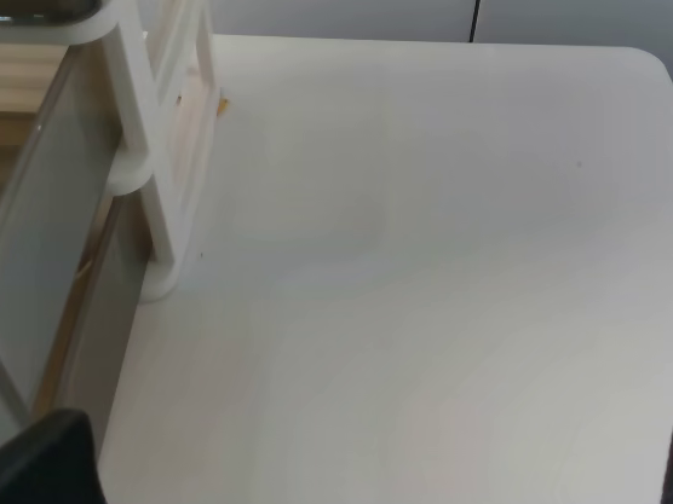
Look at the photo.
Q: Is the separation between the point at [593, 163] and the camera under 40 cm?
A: No.
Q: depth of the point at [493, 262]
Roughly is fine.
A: 48 cm.
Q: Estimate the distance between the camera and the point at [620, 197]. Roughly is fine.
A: 52 cm.
